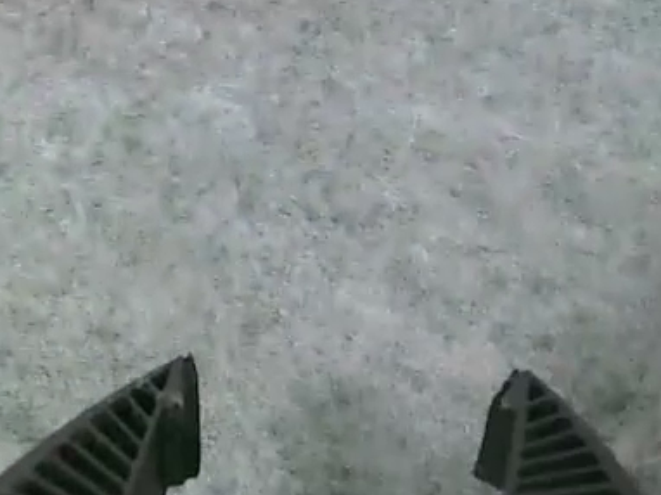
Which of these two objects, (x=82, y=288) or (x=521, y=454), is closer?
(x=521, y=454)

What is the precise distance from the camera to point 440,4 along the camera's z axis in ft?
0.851

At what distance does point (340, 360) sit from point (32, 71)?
141mm

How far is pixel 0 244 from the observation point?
214mm

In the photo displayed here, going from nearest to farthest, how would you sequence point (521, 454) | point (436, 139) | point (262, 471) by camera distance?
1. point (521, 454)
2. point (262, 471)
3. point (436, 139)

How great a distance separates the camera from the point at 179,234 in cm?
21.6

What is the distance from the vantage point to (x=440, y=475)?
7.47 inches

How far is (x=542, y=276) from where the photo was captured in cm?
21.1

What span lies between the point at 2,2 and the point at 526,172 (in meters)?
0.186

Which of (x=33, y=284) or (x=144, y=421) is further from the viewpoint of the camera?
(x=33, y=284)

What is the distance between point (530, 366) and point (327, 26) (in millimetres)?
124

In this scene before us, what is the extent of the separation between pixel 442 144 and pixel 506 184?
0.021m

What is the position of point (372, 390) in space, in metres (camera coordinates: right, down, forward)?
(0.010, 0.035, 0.198)

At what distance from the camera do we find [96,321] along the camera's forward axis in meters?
0.203

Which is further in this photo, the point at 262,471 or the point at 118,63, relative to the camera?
the point at 118,63

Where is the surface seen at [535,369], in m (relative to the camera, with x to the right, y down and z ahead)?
(0.050, 0.030, 0.201)

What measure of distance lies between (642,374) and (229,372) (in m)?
0.100

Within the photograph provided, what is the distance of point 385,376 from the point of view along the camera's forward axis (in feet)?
0.654

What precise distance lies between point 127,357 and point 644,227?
139 millimetres

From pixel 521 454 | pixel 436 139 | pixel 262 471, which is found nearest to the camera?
pixel 521 454

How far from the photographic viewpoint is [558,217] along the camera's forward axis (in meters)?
0.220

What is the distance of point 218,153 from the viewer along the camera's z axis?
23.0cm

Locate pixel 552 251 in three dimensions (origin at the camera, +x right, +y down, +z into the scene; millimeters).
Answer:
(57, 1, 215)
